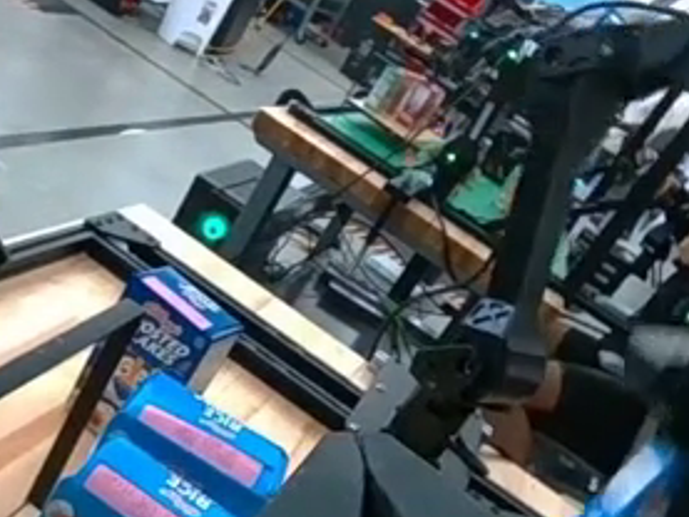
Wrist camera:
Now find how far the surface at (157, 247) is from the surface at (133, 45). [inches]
184.5in
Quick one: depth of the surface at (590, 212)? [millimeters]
Close to 1965mm.
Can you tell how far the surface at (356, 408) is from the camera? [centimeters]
It's roughly 75.2cm from the lens.
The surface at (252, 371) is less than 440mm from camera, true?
No
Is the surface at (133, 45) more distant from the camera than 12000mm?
No
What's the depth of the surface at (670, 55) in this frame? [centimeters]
That's 65.5cm.
